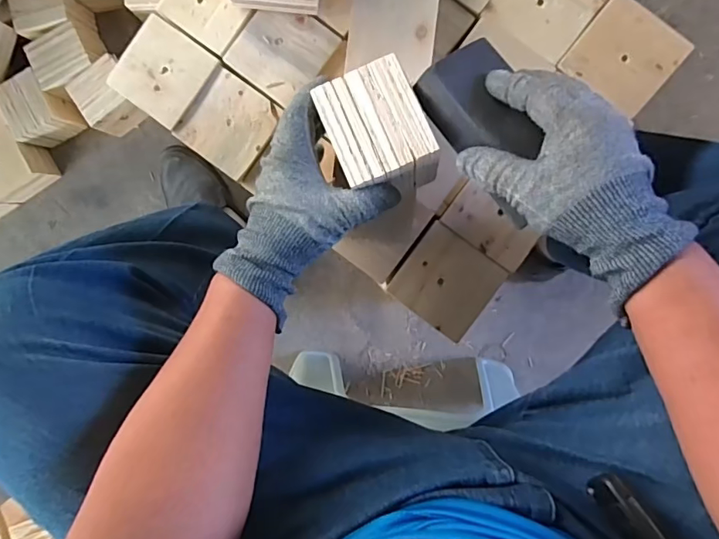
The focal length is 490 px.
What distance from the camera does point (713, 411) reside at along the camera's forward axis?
12.12 inches

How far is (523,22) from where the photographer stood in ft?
1.591

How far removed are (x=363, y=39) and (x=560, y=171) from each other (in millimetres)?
251

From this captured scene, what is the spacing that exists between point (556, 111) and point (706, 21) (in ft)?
2.112

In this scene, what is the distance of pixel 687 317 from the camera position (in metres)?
0.311

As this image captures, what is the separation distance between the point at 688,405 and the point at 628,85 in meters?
0.319

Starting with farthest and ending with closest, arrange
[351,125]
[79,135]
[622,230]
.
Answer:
[79,135]
[351,125]
[622,230]

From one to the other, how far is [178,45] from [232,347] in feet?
1.114

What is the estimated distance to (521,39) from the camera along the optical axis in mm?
487

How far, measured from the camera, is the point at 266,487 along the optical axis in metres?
0.365

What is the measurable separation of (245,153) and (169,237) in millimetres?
163

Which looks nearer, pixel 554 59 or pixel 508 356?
pixel 554 59

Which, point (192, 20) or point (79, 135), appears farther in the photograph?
point (79, 135)

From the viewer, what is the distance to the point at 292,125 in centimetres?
38.5

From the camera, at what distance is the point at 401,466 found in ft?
1.253

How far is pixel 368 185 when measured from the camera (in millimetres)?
386

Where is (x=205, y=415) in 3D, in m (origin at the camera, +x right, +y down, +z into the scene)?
(-0.104, 0.096, 0.327)

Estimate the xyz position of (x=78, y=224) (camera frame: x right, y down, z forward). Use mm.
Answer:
(-494, -80, 811)

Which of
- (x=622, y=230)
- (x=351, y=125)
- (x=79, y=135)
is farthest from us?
(x=79, y=135)

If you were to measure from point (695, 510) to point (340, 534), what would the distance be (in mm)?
231

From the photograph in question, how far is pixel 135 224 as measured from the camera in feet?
1.849

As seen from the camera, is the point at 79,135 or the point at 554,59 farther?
the point at 79,135

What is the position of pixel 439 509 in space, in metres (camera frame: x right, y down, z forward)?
(0.049, 0.150, 0.329)
